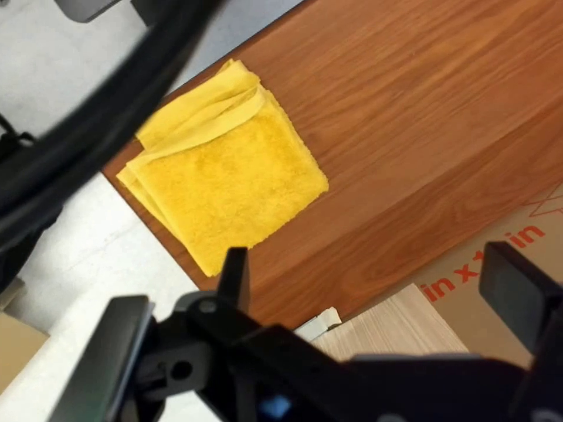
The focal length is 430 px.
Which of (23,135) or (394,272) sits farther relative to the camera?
(23,135)

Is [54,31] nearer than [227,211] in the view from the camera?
No

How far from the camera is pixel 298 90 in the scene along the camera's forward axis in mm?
444

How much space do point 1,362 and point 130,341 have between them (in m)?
1.22

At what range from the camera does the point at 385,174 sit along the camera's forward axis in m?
0.48

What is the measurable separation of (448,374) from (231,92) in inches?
15.12

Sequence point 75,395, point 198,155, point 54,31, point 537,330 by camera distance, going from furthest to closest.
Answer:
point 54,31 → point 198,155 → point 537,330 → point 75,395

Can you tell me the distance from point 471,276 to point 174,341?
1.368ft

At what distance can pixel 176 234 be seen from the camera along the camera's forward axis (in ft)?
1.49

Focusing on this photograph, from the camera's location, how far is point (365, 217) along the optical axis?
1.605ft

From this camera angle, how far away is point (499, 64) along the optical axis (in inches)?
17.66

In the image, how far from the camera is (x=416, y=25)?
1.417 feet

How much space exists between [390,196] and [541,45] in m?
0.22

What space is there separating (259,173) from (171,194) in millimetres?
93

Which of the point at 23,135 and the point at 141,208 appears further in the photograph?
the point at 23,135

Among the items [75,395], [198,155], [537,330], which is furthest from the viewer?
[198,155]

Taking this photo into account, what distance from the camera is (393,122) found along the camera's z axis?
46.0 cm

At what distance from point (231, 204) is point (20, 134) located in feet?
2.98

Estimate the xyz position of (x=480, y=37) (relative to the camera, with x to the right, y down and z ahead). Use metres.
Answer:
(0.206, -0.179, 0.439)

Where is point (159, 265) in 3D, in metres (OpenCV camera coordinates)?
(-0.327, 0.145, 1.162)

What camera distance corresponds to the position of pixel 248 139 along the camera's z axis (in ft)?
1.45

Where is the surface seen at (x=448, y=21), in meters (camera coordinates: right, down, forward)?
(0.170, -0.192, 0.433)

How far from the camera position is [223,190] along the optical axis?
45.4 cm
